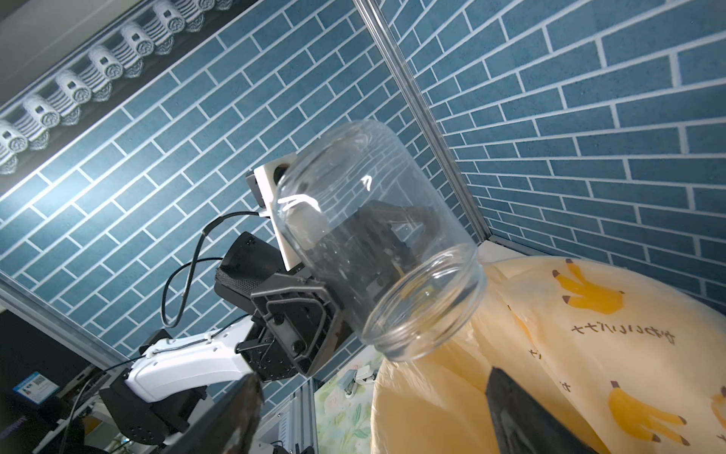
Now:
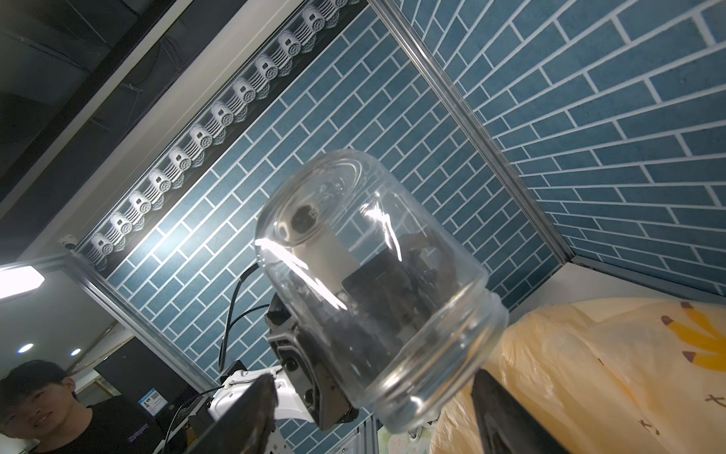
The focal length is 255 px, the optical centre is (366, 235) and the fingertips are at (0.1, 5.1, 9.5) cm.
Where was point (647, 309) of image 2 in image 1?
[544, 265]
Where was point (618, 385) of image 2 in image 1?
[518, 324]
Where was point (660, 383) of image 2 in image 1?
[545, 320]
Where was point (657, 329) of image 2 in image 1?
[548, 281]
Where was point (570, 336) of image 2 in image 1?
[490, 289]
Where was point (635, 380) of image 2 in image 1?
[531, 319]
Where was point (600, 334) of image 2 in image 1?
[510, 286]
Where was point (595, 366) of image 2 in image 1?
[504, 312]
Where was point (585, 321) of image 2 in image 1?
[500, 277]
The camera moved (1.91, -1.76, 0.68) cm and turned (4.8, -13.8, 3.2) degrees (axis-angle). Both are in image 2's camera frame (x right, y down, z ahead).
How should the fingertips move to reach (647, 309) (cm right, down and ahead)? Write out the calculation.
Same point in image 1: (544, 265)
Lens distortion: small, but non-square pixels can throw off triangulation
Depth ≈ 20.3 cm
Right of the camera ≈ 22.5 cm
Down from the camera ≈ 5.5 cm
From the fingertips = (right, down, depth) - fingertips = (22.5, 5.5, 20.3) - (0.1, 5.1, 9.5) = (22.4, 0.4, 10.8) cm
Between the fingers? no
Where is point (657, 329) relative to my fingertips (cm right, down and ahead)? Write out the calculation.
Same point in image 1: (548, 281)
Lens distortion: small
Without the rotation = (548, 281) rotated by (-4.8, 13.8, -3.2) degrees = (672, 303)
Shift in y = 303 - 329 = -26 px
Pixels from centre = 303 - 235 = 68 px
Depth = (focal length × move down - pixels from centre × move ahead) / shift = (255 × (-1.76) - 68 × 0.68) / (-26) = (-448.8 - 46.24) / (-26) = -495.04 / (-26) = 19.0 cm
Right of the camera ≈ 21.8 cm
Down from the camera ≈ 6.6 cm
From the fingertips = (right, down, depth) - fingertips = (21.8, 6.6, 19.0) - (0.1, 5.1, 9.5) = (21.7, 1.5, 9.5) cm
Between the fingers? no
